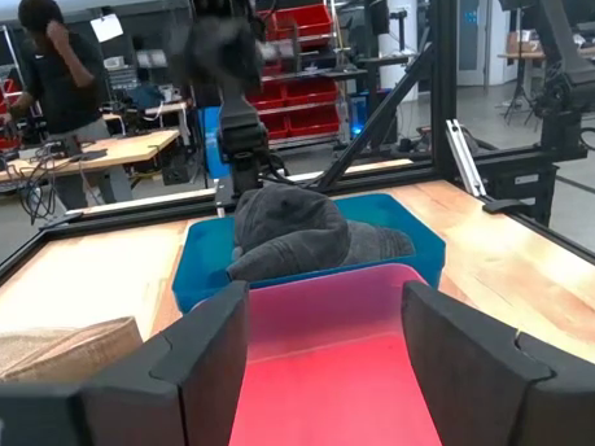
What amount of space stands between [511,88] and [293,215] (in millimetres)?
5274

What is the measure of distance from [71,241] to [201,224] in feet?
1.14

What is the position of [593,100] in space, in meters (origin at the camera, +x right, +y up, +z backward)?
(0.527, 0.219, -0.755)

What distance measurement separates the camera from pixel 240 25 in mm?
429

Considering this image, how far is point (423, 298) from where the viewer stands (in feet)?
0.30

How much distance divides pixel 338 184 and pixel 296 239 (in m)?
0.41

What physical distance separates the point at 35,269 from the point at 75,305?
7.01 inches

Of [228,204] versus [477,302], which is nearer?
[477,302]

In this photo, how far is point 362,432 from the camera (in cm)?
29.1

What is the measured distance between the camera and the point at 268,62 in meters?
0.45

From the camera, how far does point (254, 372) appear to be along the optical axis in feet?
1.18

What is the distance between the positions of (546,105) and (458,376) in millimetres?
890

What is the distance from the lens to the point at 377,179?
799 mm

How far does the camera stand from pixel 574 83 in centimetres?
74.2

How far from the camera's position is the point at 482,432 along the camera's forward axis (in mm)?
70

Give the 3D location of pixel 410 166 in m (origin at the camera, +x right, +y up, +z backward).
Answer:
(0.223, 0.111, -0.837)

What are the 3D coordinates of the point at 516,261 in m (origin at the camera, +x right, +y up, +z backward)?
(0.252, -0.044, -0.484)

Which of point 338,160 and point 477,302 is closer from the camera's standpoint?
point 477,302

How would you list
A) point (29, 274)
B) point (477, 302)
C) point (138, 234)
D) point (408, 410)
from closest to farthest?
point (408, 410) < point (477, 302) < point (29, 274) < point (138, 234)

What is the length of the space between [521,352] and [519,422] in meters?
0.01

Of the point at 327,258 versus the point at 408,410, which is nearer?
the point at 408,410

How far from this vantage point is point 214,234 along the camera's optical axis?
515mm

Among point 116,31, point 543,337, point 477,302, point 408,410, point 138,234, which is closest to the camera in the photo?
point 408,410
